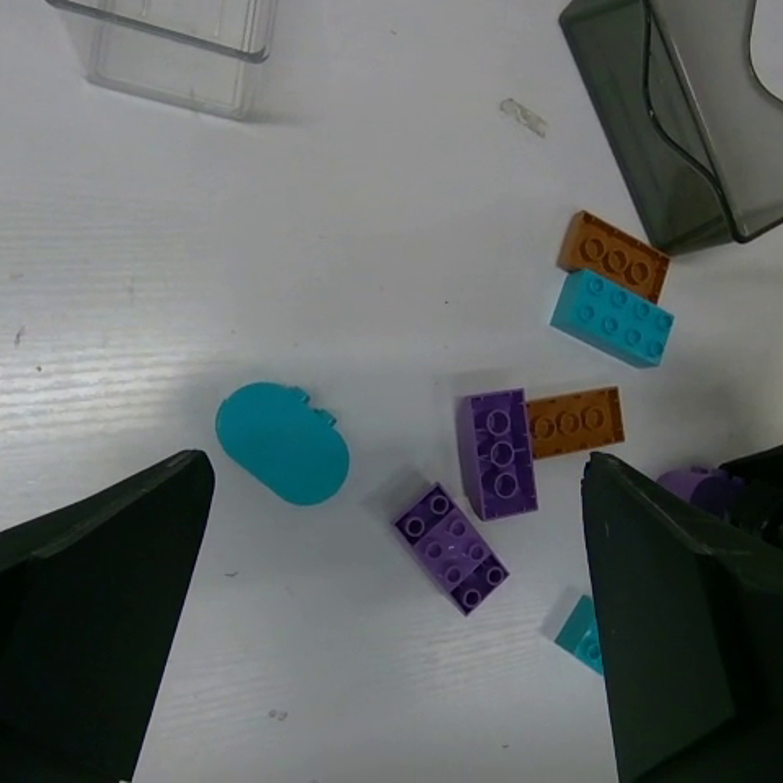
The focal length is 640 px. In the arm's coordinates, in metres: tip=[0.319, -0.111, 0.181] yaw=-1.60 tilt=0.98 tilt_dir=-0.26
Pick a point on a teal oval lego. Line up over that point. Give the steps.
Teal oval lego: pixel (284, 441)
Where the gripper would land: (288, 452)
Gap right in the image: about -0.002 m
Gap up in the image: about 0.005 m
Image right, in the arm's axes = (cos(yaw), sin(yaw)) = (cos(-1.60), sin(-1.60)) = (-0.029, -1.000)
Image up, in the arm's axes = (-sin(yaw), cos(yaw)) = (1.000, -0.029)
Move = gap right * image right + gap up * image up = -0.002 * (-0.029, -1.000) + 0.005 * (1.000, -0.029) = (0.005, 0.002) m
Target = tip + move = (0.319, -0.111) + (0.005, 0.002) = (0.324, -0.109) m
Length of the move = sqrt(0.005^2 + 0.002^2) = 0.005 m
Lined up to begin with (within 0.02 m)? 0.005 < 0.02, so yes
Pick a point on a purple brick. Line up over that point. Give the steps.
Purple brick: pixel (495, 449)
Where the gripper would land: (288, 452)
Gap right in the image: about 0.107 m
Gap up in the image: about 0.001 m
Image right, in the arm's axes = (cos(yaw), sin(yaw)) = (cos(-1.60), sin(-1.60)) = (-0.029, -1.000)
Image up, in the arm's axes = (-sin(yaw), cos(yaw)) = (1.000, -0.029)
Move = gap right * image right + gap up * image up = 0.107 * (-0.029, -1.000) + 0.001 * (1.000, -0.029) = (-0.002, -0.107) m
Target = tip + move = (0.319, -0.111) + (-0.002, -0.107) = (0.317, -0.218) m
Length of the move = sqrt((-0.002)^2 + (-0.107)^2) = 0.107 m
Lined up to begin with (within 0.02 m)? 0.107 >= 0.02, so no
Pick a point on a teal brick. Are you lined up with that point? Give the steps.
Teal brick: pixel (599, 314)
Where the gripper would land: (288, 452)
Gap right in the image: about 0.165 m
Gap up in the image: about 0.075 m
Image right, in the arm's axes = (cos(yaw), sin(yaw)) = (cos(-1.60), sin(-1.60)) = (-0.029, -1.000)
Image up, in the arm's axes = (-sin(yaw), cos(yaw)) = (1.000, -0.029)
Move = gap right * image right + gap up * image up = 0.165 * (-0.029, -1.000) + 0.075 * (1.000, -0.029) = (0.070, -0.167) m
Target = tip + move = (0.319, -0.111) + (0.070, -0.167) = (0.389, -0.278) m
Length of the move = sqrt(0.070^2 + (-0.167)^2) = 0.181 m
Lined up (within 0.02 m)? 0.181 >= 0.02, so no
